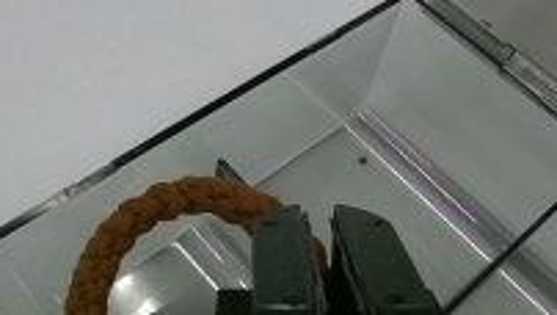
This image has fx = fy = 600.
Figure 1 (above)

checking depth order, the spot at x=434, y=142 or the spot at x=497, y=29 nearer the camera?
The spot at x=434, y=142, by the look of it.

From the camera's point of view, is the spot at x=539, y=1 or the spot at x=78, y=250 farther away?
The spot at x=539, y=1 sits farther back.

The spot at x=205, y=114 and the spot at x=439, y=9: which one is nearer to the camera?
The spot at x=205, y=114, I think.

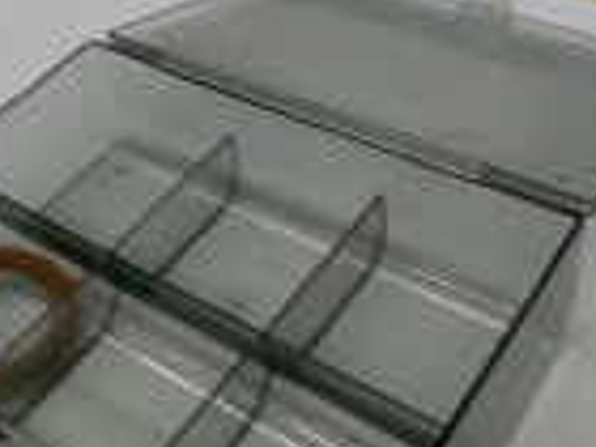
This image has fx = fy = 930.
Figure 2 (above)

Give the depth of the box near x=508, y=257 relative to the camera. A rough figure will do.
263 millimetres or so.

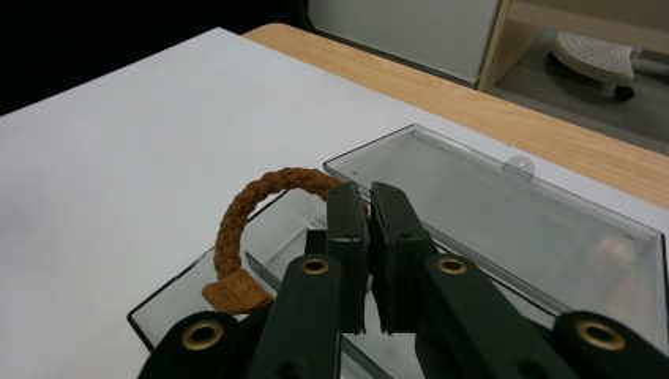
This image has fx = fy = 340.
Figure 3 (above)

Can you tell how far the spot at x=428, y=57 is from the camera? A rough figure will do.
Close to 1367 millimetres.

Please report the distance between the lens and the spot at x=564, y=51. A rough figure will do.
1446 millimetres, roughly.

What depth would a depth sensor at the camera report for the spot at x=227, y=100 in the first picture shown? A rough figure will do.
Roughly 125 millimetres.

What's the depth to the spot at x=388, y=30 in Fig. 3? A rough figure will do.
I'd estimate 1375 millimetres.

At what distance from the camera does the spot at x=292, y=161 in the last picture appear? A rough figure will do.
Maybe 279 millimetres.

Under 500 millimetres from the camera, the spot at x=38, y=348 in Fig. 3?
Yes

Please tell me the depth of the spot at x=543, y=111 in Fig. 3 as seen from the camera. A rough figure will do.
Maybe 1320 millimetres.

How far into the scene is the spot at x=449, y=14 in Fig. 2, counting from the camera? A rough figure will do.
Around 365 millimetres.

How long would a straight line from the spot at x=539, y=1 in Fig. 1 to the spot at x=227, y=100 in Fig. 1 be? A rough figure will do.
They're about 150 millimetres apart.

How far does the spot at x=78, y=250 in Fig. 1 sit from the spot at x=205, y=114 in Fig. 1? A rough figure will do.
Estimated: 37 millimetres.

